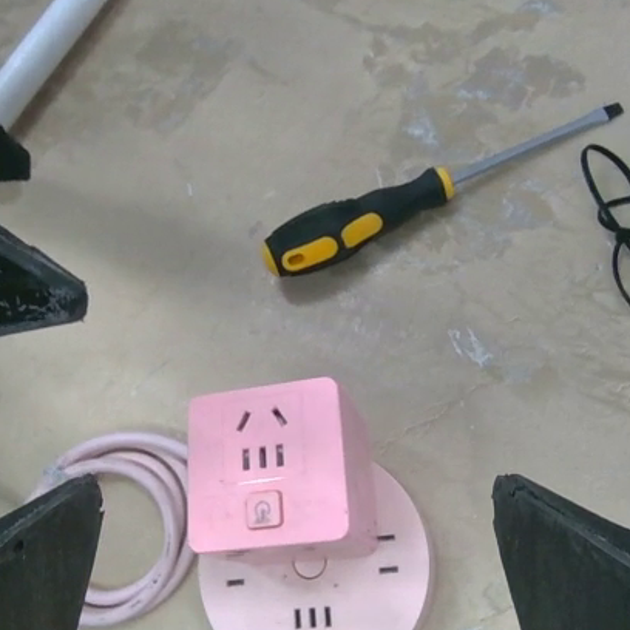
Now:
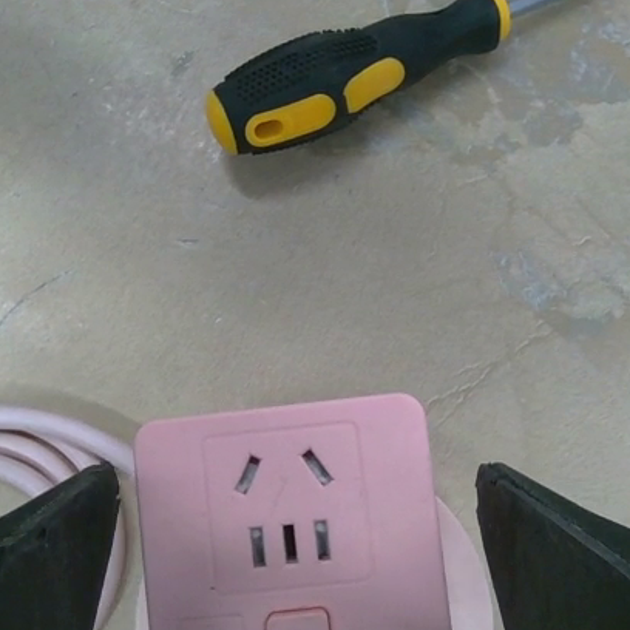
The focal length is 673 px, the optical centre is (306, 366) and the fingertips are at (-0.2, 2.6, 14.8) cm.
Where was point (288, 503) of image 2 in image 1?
[263, 436]
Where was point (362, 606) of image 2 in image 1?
[298, 489]
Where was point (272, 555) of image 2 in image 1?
[253, 463]
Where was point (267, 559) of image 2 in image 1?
[250, 466]
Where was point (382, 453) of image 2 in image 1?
[313, 407]
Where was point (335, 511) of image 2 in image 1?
[287, 440]
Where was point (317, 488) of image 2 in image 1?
[278, 428]
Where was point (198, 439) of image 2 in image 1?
[220, 404]
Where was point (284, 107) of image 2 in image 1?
[304, 246]
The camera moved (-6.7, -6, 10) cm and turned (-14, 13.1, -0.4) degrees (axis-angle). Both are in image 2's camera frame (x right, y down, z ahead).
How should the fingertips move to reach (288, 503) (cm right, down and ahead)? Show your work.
In image 1: (263, 436)
Lens distortion: small
With the camera's turn undone = (263, 436) rotated by (14, -13.1, 0.4) degrees = (102, 269)
Parallax in y = 269 − 503 = -234 px
Pixels from centre = 269 − 366 = -97 px
Depth = (focal length × move down − pixels from centre × move ahead) / parallax = (673 × (-6) − (-97) × 10) / (-234) = (-4038 − (-970)) / (-234) = -3068 / (-234) = 13.1 cm
Right of the camera = (x − centre x) × depth / focal length = (288 − 306) × 13.1 / 673 = -0.4 cm
Down from the camera = (y − centre y) × depth / focal length = (503 − 366) × 13.1 / 673 = 2.7 cm
Offset = (right, down, depth) − fingertips = (-0.4, 2.7, 13.1) − (-0.2, 2.6, 14.8) = (-0.2, 0.1, -1.7) cm
If I closed now, would that point be between the fingertips? maybe
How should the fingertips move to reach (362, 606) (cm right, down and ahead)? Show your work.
In image 1: (298, 489)
Lens distortion: small
With the camera's turn undone = (298, 489) rotated by (14, -13.1, 0.4) degrees = (141, 323)
Parallax in y = 323 − 606 = -283 px
Pixels from centre = 323 − 366 = -43 px
Depth = (focal length × move down − pixels from centre × move ahead) / parallax = (673 × (-6) − (-43) × 10) / (-283) = (-4038 − (-430)) / (-283) = -3608 / (-283) = 12.7 cm
Right of the camera = (x − centre x) × depth / focal length = (362 − 306) × 12.7 / 673 = 1.1 cm
Down from the camera = (y − centre y) × depth / focal length = (606 − 366) × 12.7 / 673 = 4.5 cm
Offset = (right, down, depth) − fingertips = (1.1, 4.5, 12.7) − (-0.2, 2.6, 14.8) = (1.3, 1.9, -2.1) cm
If I closed now, would that point be between the fingertips? maybe
